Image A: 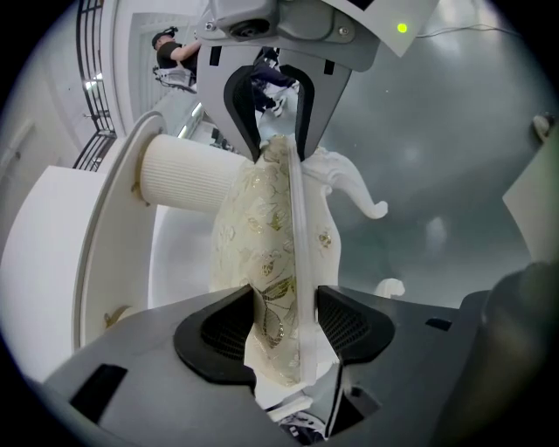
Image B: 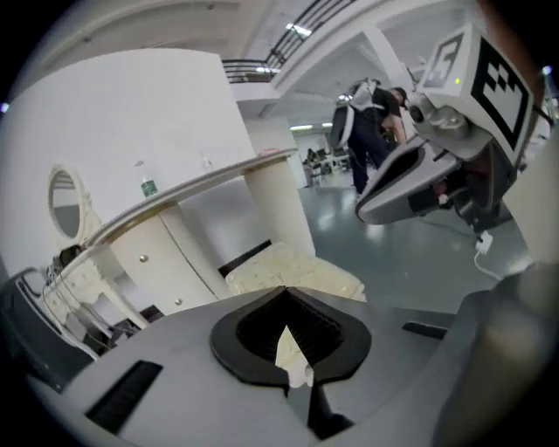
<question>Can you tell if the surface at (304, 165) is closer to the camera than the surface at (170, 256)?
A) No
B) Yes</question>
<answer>A</answer>
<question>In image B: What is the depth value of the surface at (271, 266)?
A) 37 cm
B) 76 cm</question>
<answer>A</answer>
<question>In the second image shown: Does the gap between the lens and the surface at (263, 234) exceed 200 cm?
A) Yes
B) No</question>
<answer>B</answer>
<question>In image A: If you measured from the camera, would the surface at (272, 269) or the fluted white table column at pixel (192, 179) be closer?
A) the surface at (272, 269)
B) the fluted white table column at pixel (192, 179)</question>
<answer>A</answer>
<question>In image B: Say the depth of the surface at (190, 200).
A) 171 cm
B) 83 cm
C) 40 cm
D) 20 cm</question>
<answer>B</answer>
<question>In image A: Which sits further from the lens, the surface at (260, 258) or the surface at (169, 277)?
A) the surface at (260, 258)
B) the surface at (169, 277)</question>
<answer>B</answer>
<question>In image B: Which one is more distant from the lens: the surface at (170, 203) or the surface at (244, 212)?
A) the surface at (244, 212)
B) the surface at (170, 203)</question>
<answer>A</answer>
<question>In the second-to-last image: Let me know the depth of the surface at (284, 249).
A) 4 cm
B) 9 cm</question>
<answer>B</answer>
